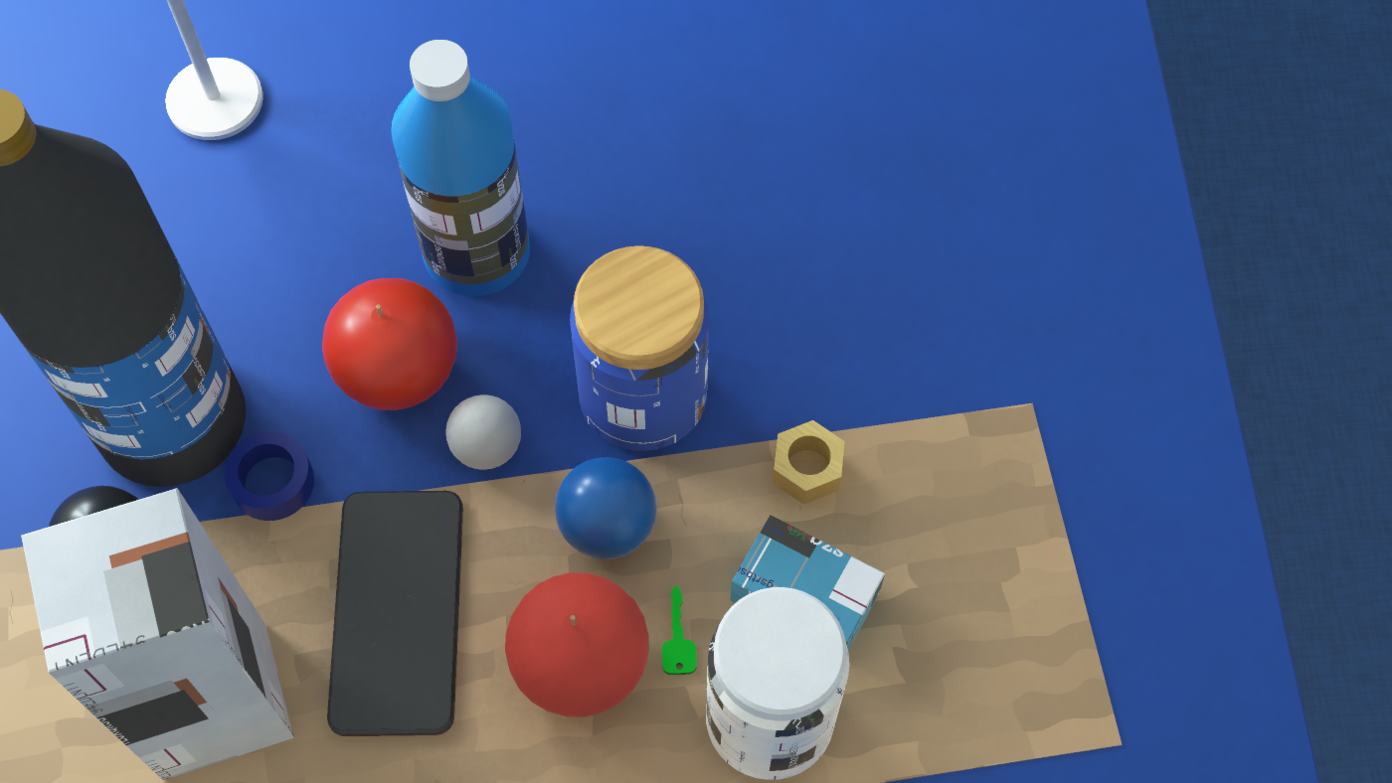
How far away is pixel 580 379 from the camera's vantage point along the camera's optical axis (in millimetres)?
1026

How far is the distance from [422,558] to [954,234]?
38.2cm

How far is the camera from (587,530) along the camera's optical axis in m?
0.997

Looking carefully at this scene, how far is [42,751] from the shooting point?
38.94 inches

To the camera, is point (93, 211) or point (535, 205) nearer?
point (93, 211)

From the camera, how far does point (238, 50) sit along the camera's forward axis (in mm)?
1190

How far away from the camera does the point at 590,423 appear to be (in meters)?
1.066

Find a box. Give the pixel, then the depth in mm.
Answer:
(156, 635), 811 mm

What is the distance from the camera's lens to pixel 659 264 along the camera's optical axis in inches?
38.83

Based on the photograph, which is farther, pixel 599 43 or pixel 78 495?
pixel 599 43

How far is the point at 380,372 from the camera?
1.025 metres

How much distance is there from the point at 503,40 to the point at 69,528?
49.1cm

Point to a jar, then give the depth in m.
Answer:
(640, 348), 0.964 m

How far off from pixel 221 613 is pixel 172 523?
53 millimetres

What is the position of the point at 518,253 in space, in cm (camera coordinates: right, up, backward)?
(-10.6, 8.3, -109.9)

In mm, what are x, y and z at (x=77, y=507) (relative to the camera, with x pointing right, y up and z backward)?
(-335, -63, -991)

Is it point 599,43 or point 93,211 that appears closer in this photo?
point 93,211

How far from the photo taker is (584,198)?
1143 mm

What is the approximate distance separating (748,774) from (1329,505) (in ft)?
3.307
